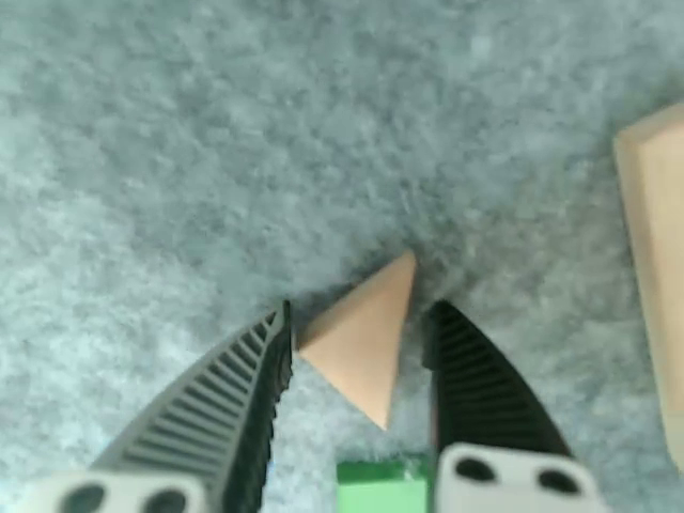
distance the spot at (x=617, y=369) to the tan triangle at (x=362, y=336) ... 0.07 m.
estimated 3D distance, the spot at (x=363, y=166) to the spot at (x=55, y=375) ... 0.09 m.
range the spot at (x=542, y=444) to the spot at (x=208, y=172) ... 0.08 m.
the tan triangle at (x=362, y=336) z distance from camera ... 0.11 m.
